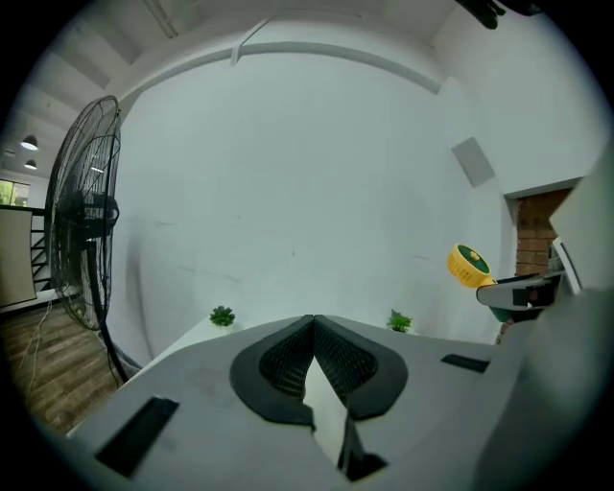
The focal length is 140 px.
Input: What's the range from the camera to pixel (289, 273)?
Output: roughly 438 mm
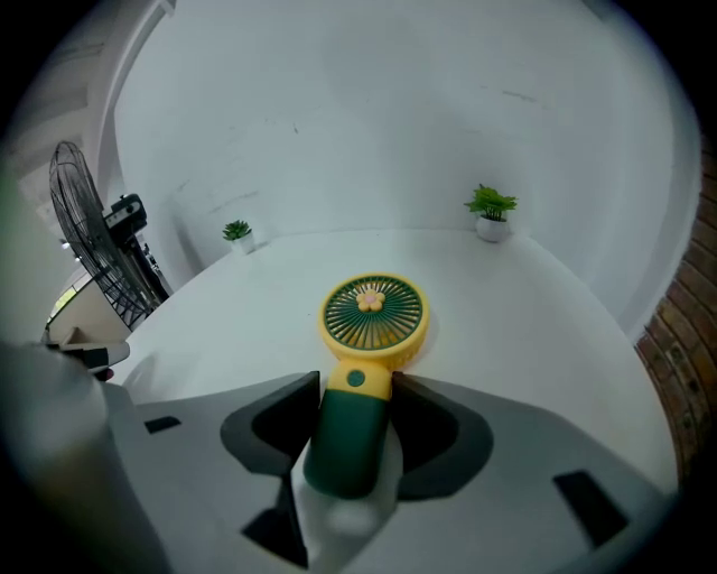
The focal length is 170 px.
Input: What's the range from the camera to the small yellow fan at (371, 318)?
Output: roughly 108 mm
